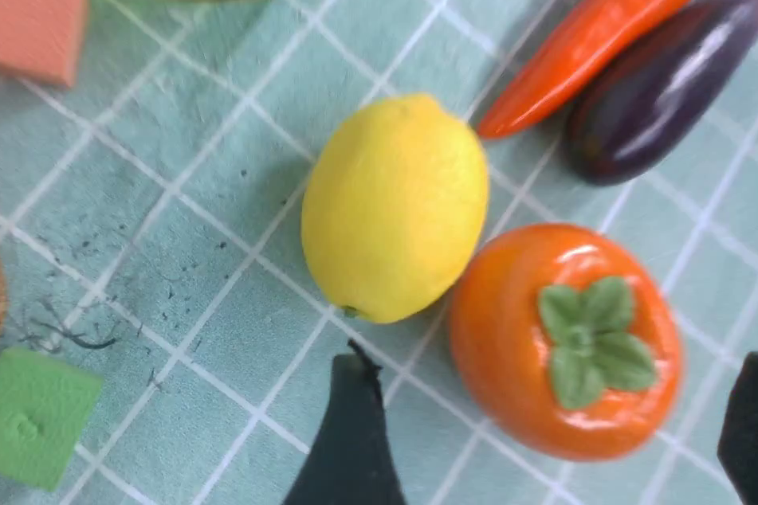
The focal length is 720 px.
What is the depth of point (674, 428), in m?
0.315
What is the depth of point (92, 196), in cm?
28.2
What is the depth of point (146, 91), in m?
0.297
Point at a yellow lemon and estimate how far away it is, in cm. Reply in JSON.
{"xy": [394, 207], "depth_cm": 23.7}
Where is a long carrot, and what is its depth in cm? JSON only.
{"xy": [604, 27], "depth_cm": 31.5}
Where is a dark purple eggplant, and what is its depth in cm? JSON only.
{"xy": [669, 84], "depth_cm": 30.1}
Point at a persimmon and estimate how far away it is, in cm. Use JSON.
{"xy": [509, 361], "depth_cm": 24.8}
